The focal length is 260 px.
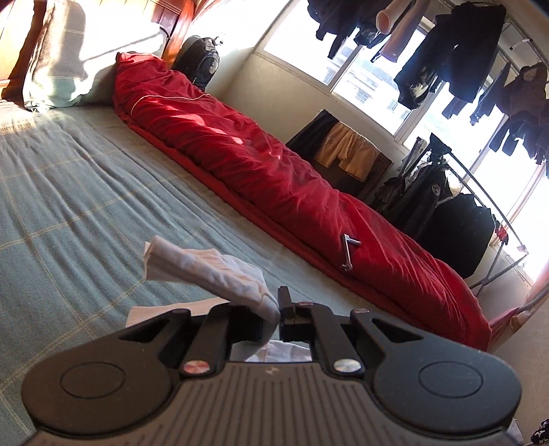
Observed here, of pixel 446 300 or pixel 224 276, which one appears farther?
pixel 446 300

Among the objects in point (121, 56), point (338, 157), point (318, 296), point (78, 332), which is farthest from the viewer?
point (338, 157)

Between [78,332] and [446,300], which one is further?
[446,300]

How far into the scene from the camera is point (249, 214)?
66.5 cm

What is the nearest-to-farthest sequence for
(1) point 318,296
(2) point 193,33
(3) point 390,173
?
(1) point 318,296
(2) point 193,33
(3) point 390,173

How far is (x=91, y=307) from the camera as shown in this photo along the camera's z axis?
24.7 cm

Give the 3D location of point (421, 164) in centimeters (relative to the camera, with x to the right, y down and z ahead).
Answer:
(100.4, -45.0, 147.2)

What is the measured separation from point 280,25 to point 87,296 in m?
2.623

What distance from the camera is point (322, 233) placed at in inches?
26.80

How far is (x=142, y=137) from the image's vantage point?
2.234 ft

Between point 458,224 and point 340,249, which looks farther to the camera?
point 458,224

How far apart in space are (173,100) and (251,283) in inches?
32.52

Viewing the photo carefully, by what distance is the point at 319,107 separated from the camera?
6.805 ft

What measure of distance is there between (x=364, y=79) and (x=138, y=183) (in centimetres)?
219.7

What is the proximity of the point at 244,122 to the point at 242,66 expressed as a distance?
159.6 cm

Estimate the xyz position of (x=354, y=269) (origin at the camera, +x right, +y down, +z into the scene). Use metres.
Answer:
(0.227, 0.106, 0.675)

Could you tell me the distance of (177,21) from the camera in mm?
894

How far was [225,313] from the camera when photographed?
0.090 meters

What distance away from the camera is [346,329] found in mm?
82

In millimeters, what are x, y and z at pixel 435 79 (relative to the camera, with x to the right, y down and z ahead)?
(1310, -1216, 1471)

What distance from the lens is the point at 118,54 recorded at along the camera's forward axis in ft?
2.039

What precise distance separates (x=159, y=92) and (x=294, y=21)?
6.368ft

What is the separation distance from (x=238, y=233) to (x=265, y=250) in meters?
0.073
